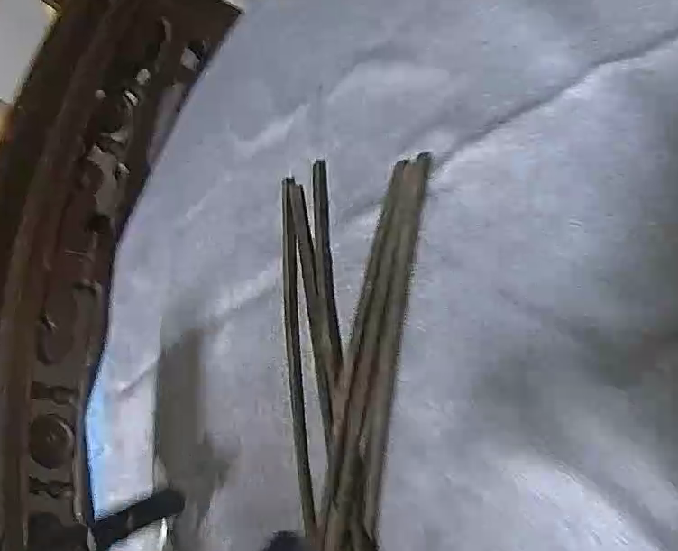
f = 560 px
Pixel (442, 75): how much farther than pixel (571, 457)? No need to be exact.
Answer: approximately 15 cm
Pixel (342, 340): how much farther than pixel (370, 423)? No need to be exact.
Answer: approximately 4 cm
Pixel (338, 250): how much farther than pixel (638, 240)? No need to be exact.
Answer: approximately 16 cm
